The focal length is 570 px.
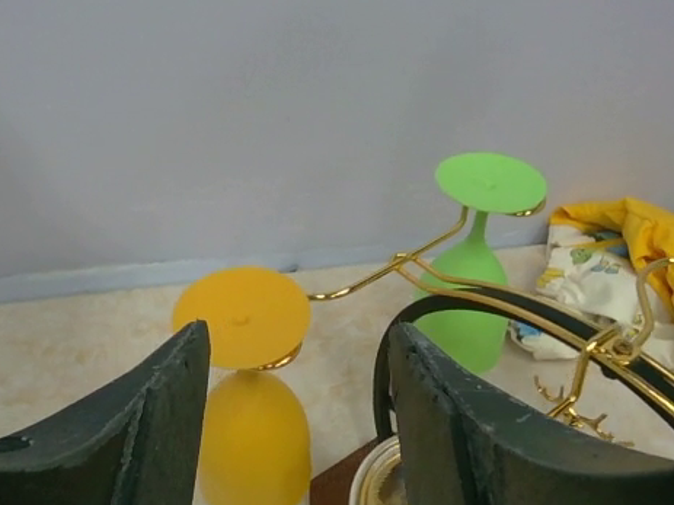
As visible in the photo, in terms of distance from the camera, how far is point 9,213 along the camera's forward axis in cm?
57.8

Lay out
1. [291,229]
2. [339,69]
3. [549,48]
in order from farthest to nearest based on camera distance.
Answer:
[291,229], [549,48], [339,69]

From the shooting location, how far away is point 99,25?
48.3cm

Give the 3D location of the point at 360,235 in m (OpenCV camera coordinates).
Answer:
(0.028, -0.022, 0.719)

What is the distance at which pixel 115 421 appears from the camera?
8.1cm

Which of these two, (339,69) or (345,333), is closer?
(339,69)

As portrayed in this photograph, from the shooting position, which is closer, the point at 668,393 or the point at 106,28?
the point at 668,393

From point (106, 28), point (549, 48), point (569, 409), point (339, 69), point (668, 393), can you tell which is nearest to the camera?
point (668, 393)

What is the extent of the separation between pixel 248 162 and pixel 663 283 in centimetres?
46.0

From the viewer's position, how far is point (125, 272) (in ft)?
2.154

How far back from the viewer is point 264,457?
344mm

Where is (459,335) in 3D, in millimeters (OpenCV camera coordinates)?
(95, 65, 451)

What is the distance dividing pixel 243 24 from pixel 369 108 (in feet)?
0.524

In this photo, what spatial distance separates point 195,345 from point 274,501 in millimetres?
282

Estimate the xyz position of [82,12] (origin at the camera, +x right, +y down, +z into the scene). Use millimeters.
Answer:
(-218, -205, 472)

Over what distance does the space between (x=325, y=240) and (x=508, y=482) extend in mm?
651

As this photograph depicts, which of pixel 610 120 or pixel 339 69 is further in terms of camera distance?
pixel 610 120

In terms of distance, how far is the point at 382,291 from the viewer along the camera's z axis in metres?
0.678

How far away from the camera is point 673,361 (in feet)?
1.929

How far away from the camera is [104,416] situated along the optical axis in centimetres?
8.3

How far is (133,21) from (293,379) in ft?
1.204

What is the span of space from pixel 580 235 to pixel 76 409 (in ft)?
2.431

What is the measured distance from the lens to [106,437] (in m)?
0.074
